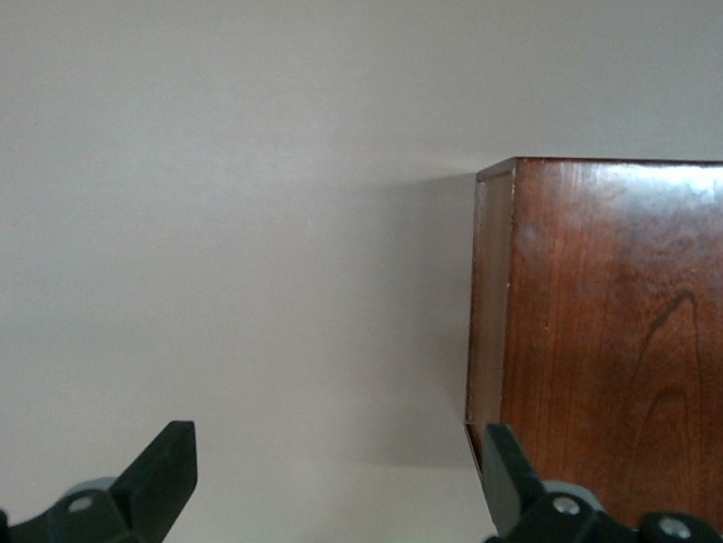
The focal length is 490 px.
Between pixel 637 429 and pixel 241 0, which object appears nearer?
pixel 637 429

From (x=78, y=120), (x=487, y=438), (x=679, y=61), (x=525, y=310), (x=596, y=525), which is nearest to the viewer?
(x=596, y=525)

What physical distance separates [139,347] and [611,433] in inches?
23.82

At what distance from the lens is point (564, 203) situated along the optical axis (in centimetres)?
42.3

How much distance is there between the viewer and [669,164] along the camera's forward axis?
41.3 centimetres

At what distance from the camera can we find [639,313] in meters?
0.431

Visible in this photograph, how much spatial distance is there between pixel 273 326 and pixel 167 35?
41.2cm

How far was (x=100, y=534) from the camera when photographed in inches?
3.49

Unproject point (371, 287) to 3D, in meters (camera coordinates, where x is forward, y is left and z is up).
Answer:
(0.663, -0.014, -0.021)

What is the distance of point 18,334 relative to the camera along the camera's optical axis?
0.713 meters

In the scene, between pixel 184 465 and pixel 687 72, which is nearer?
pixel 184 465

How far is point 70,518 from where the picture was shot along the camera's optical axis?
0.352ft

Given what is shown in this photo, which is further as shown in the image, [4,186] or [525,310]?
[4,186]

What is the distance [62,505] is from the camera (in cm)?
10.9

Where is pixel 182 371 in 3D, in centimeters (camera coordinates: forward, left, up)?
(70.1, 25.5, -14.3)

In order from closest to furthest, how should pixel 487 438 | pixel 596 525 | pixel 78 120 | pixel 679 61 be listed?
pixel 596 525 < pixel 487 438 < pixel 679 61 < pixel 78 120

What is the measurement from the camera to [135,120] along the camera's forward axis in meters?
0.661

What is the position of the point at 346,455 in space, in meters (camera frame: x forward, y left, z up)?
(0.696, 0.021, -0.260)

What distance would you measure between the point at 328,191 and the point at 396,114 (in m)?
0.134

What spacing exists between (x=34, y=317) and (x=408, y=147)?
0.584 metres

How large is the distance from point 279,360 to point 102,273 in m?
0.278

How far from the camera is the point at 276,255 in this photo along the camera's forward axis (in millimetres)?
668

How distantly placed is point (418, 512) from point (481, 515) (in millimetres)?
89
